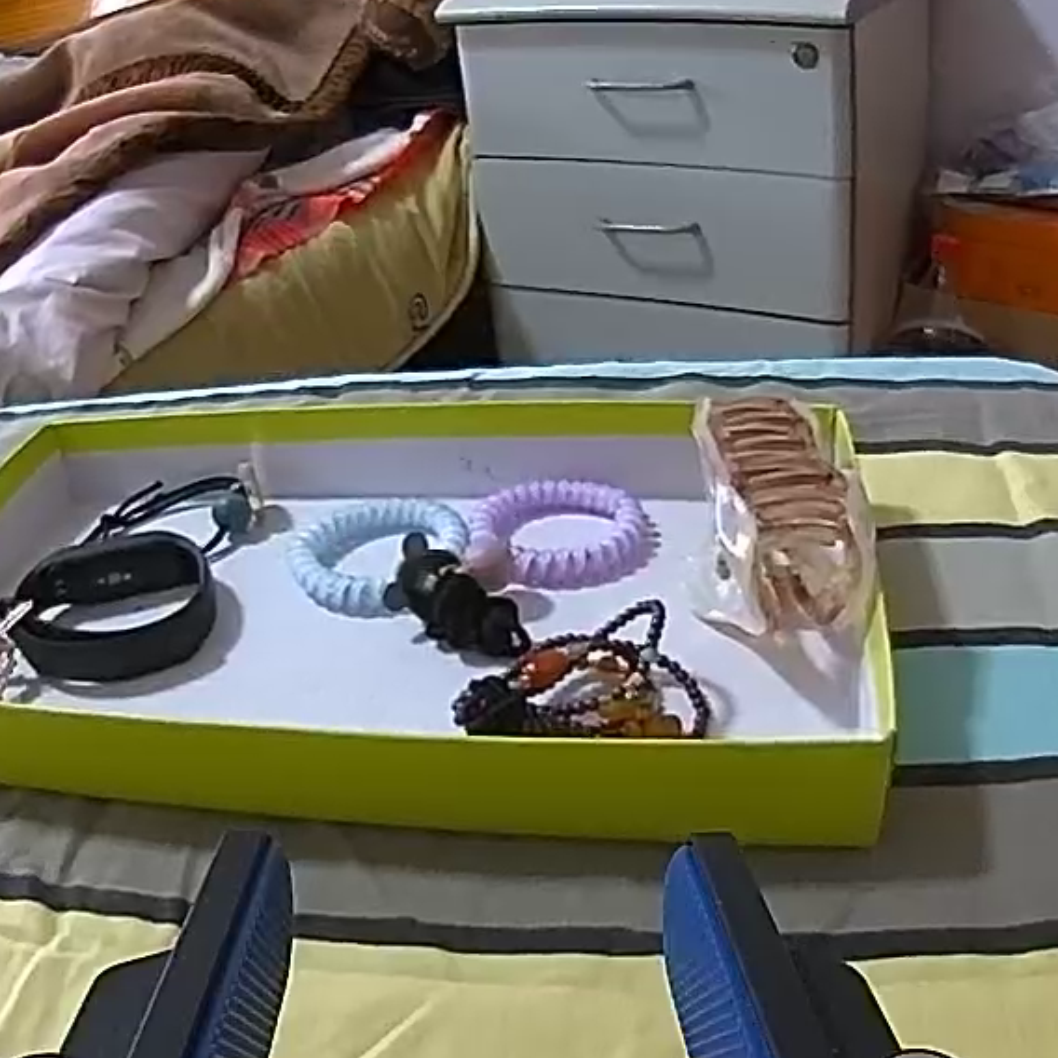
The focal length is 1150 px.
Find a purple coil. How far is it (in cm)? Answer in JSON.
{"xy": [595, 559], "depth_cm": 32.7}
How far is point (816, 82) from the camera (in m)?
0.88
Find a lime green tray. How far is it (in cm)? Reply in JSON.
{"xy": [222, 736], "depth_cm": 25.1}
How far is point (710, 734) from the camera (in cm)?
27.3
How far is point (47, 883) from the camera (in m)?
0.26
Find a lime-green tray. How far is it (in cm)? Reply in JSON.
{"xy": [781, 786], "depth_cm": 23.1}
